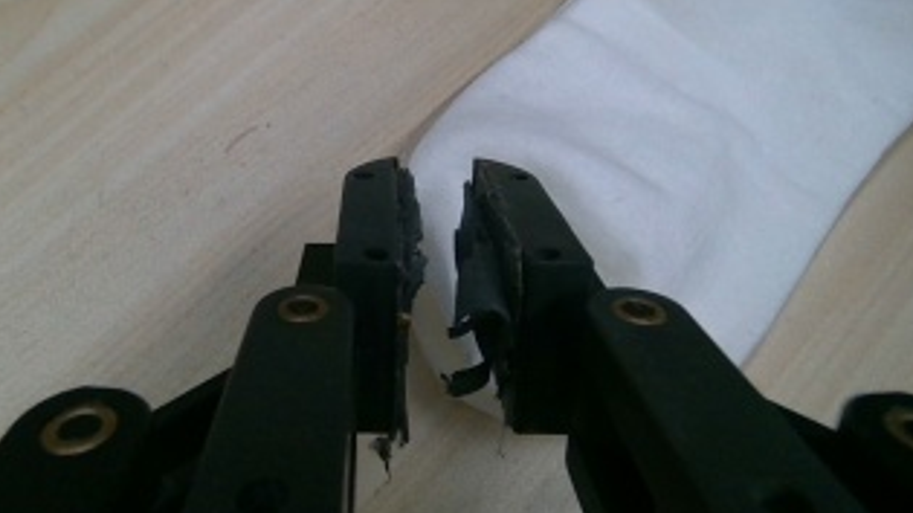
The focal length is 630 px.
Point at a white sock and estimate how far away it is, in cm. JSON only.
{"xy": [699, 105], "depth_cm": 14.4}
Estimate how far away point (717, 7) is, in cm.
16.1
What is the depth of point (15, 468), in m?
0.05
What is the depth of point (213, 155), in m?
0.14
